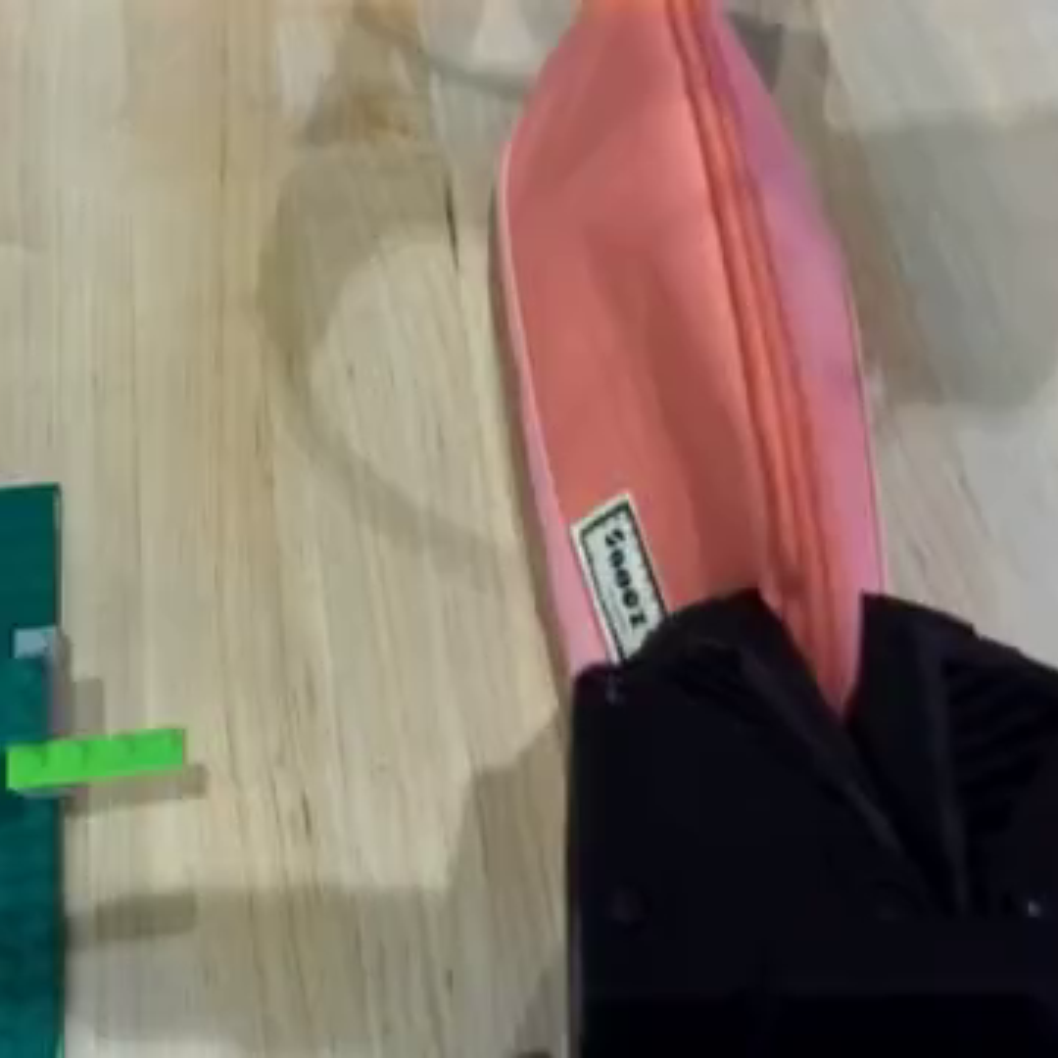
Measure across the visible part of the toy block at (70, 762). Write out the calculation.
Real size: about 3.2 cm
Edges: (8, 771), (183, 747)
Apparent size = sqrt((183 - 8)^2 + (771 - 747)^2) = 177 px
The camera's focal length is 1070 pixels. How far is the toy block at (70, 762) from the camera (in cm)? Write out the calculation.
Depth = focal length * real size / apparent size = 1070 * 3.2 / 177 = 19.3 cm
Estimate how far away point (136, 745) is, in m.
0.20
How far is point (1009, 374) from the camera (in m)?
0.32
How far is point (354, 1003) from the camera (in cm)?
24.0
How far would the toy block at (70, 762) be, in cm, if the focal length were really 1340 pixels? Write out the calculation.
Depth = focal length * real size / apparent size = 1340 * 3.2 / 177 = 24.2 cm
